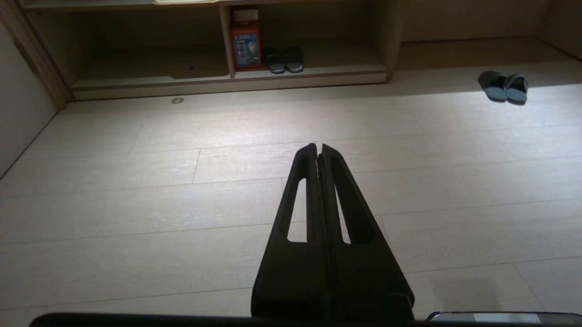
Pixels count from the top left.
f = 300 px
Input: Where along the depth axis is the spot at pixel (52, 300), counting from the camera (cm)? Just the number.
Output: 76.2
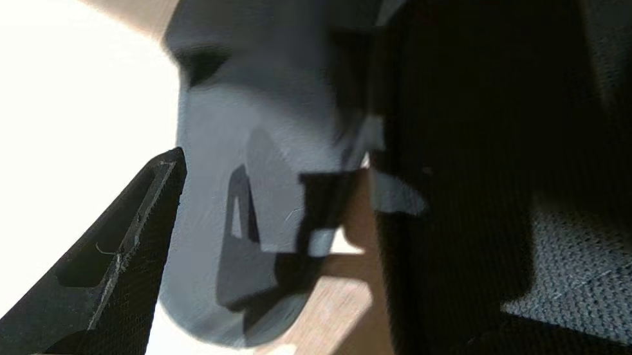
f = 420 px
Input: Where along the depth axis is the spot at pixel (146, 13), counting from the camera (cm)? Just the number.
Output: 19.5
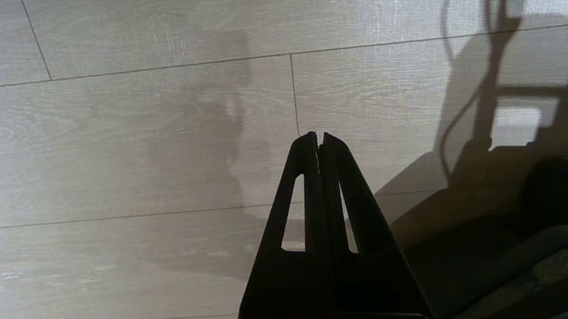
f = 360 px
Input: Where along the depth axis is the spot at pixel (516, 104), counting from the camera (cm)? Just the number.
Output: 42.9
